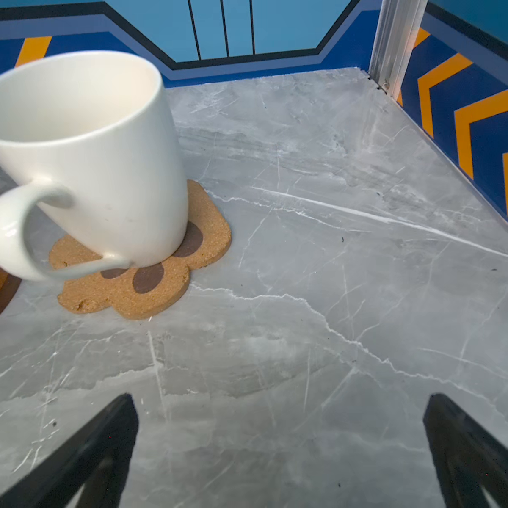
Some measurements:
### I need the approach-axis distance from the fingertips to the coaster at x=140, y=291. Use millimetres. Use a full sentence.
In the pointing direction, the distance still to close between the jaws and the coaster at x=140, y=291 is 94 mm.

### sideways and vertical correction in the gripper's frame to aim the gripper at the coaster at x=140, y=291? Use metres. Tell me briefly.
You'd move 0.098 m left and 0.020 m down.

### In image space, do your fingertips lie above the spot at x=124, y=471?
Yes.

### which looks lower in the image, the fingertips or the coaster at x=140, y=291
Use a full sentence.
The fingertips are lower in the image.

